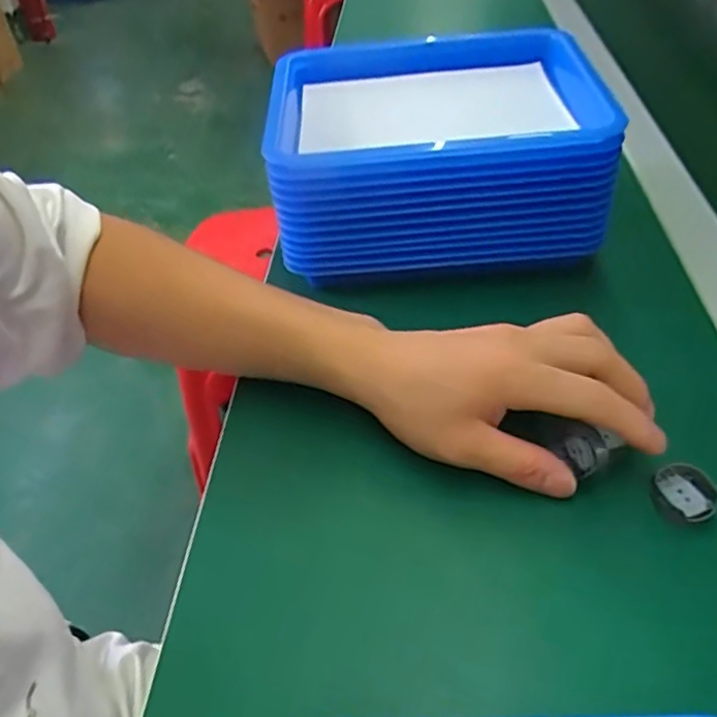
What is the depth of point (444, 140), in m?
0.429
